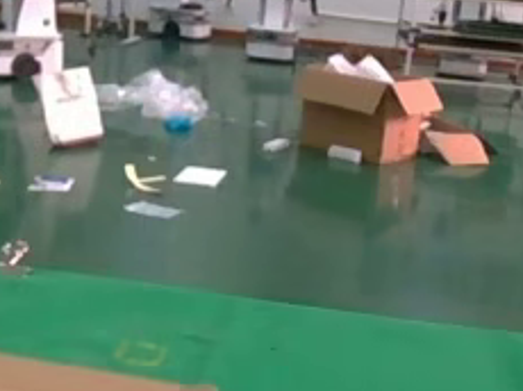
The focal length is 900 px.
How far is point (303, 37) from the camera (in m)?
6.375
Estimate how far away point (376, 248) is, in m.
3.322
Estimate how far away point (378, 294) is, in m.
2.944
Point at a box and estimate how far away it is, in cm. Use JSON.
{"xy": [374, 119], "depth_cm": 428.4}
